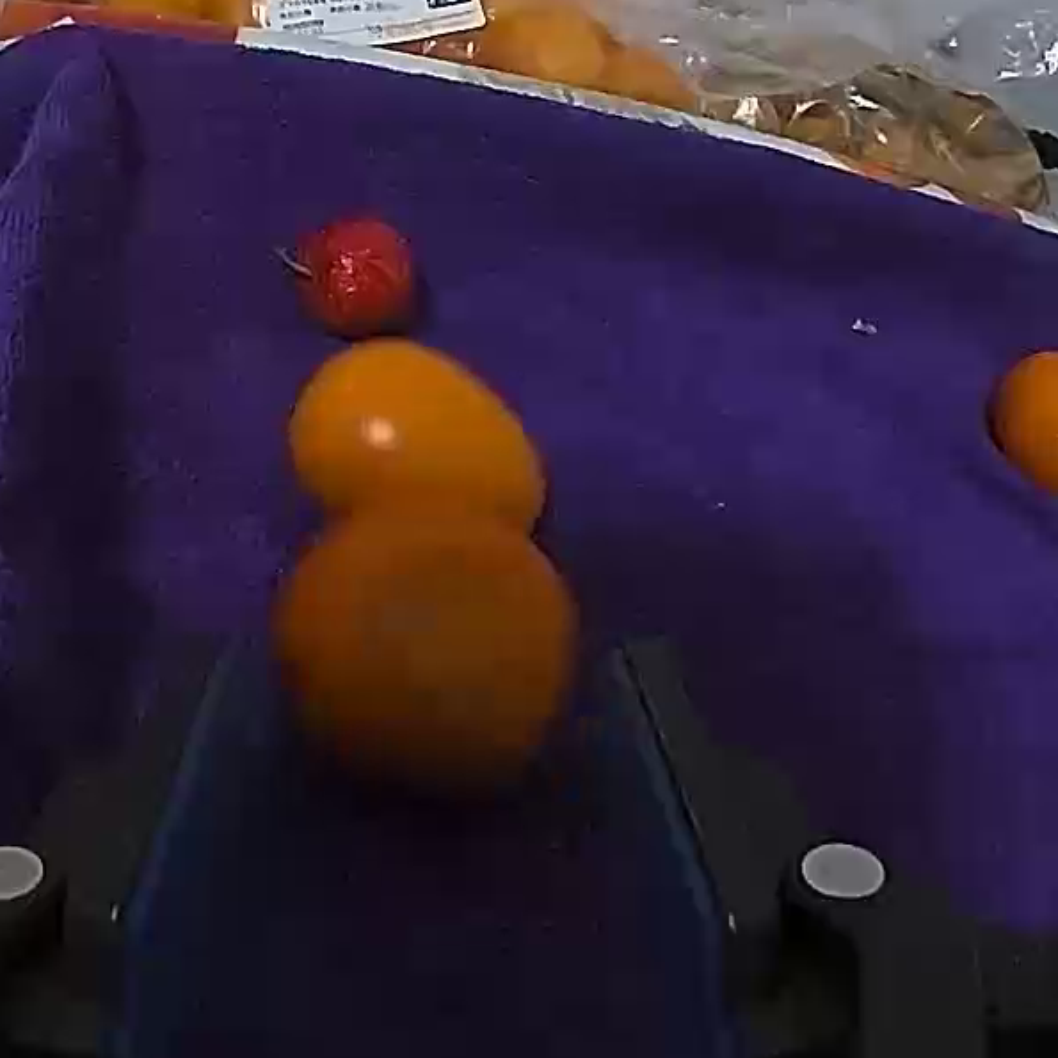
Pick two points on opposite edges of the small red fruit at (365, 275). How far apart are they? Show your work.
Real span ≈ 2.2 cm
Endpoints: (308, 306), (410, 252)
Span in pixels = √((410 − 308)² + (306 − 252)²) = 115 px
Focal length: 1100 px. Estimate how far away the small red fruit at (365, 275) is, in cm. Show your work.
Distance = focal length × real span / span in pixels = 1100 × 2.2 / 115 = 21.0 cm
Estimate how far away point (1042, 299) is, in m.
0.284
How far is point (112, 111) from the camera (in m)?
0.201
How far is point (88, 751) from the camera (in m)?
0.129
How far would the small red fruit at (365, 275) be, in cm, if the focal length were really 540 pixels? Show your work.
Distance = focal length × real span / span in pixels = 540 × 2.2 / 115 = 10.3 cm
